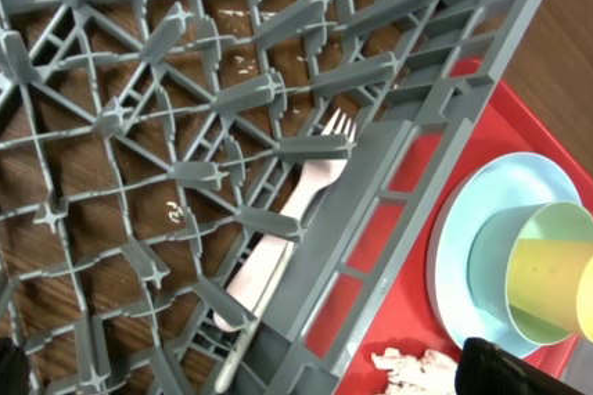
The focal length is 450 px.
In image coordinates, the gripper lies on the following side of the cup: left.
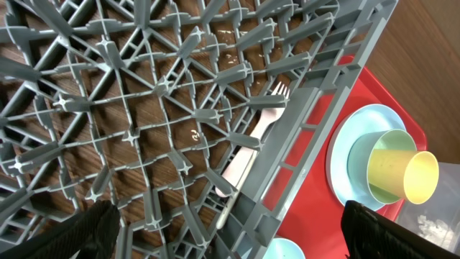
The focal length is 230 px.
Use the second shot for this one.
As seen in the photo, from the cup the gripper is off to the left.
